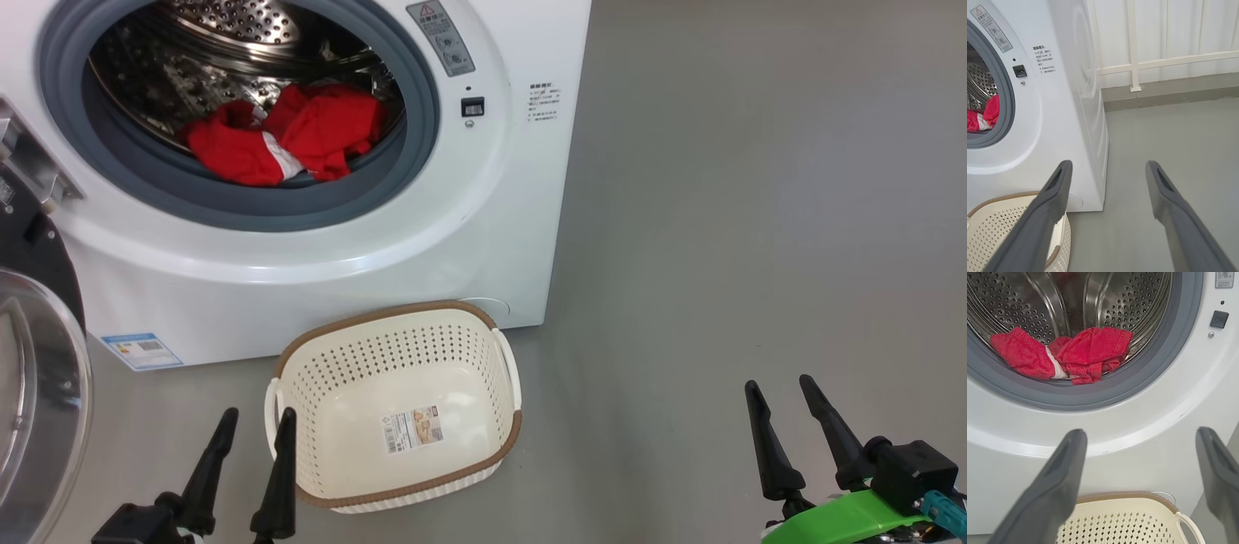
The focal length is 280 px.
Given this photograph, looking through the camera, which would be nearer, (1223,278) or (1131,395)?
(1223,278)

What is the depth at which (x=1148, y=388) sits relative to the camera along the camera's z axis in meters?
0.41

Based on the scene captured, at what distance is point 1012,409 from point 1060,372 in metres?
0.09

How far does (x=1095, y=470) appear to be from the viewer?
1.576 ft

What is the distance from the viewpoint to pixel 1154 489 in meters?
0.53

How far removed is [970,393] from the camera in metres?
0.39

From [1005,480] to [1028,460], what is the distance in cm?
5.7

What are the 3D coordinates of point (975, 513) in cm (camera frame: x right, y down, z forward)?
(-21.5, 18.0, 51.8)

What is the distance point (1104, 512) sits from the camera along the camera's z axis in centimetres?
52.0

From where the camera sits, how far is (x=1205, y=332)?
1.190 feet

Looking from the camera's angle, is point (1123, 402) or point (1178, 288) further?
point (1123, 402)

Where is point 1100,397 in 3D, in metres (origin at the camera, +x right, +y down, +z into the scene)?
(-0.004, -0.015, 0.419)

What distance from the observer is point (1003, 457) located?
441mm

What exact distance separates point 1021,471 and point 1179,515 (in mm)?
266

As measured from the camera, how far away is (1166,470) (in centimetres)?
49.9

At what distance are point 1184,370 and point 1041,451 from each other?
0.25 m

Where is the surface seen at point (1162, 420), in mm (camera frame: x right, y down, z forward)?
(94, 21, 442)

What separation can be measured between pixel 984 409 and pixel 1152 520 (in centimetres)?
34.9

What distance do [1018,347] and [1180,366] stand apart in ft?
0.79

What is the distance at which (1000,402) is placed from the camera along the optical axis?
0.40 metres

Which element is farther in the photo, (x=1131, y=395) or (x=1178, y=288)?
(x=1131, y=395)
